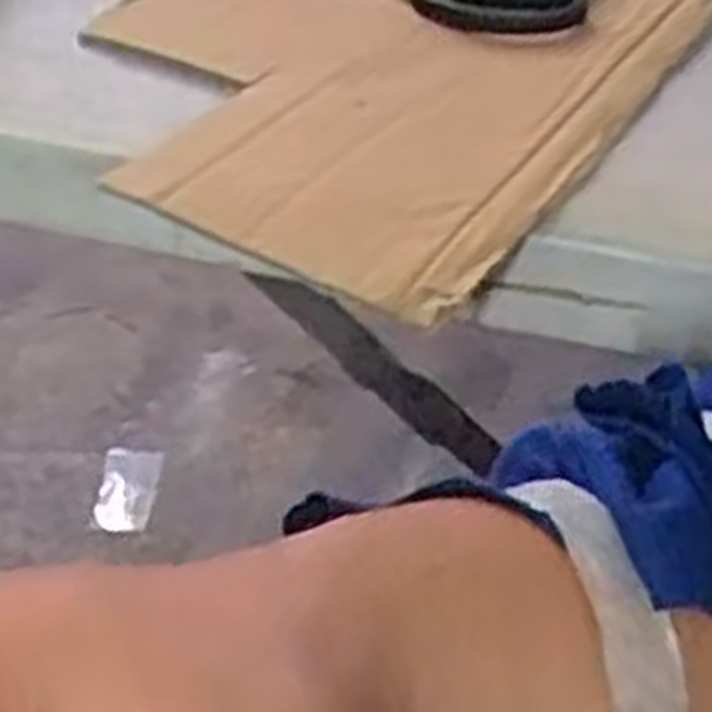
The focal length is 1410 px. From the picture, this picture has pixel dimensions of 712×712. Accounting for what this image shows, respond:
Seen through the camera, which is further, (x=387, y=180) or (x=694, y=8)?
(x=694, y=8)

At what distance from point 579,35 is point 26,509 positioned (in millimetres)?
1042

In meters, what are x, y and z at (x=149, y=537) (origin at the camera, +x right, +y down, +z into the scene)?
(-0.205, 0.178, 1.401)

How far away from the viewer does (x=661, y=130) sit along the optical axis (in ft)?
1.547

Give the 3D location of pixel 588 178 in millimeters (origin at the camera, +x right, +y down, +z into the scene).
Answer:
(72, -55, 439)

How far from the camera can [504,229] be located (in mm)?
413

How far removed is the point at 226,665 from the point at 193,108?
281 mm

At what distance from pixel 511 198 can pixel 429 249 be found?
36 millimetres

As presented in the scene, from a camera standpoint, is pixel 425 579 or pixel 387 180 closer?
pixel 425 579

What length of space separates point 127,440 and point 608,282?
1162 millimetres

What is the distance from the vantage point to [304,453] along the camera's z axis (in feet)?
4.932

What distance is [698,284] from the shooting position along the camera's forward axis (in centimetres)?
41.6

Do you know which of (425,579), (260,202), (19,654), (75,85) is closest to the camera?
(19,654)

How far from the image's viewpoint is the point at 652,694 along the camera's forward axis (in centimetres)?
30.1

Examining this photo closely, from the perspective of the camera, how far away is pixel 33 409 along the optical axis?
1.568 m

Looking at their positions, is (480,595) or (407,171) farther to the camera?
(407,171)

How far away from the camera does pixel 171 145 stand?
445 millimetres

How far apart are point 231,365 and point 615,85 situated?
1.158 metres

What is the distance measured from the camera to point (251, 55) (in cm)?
49.8

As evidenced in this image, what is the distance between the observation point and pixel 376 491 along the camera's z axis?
1.442 meters

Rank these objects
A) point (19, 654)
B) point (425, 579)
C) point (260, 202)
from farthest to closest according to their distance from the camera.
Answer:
point (260, 202) → point (425, 579) → point (19, 654)

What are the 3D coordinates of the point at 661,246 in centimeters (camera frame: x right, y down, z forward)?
(8.9, -3.3, 41.8)
